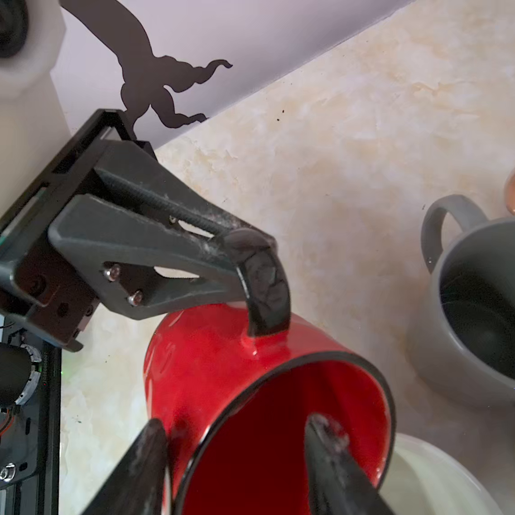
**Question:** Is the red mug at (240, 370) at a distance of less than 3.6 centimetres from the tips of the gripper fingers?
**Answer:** Yep.

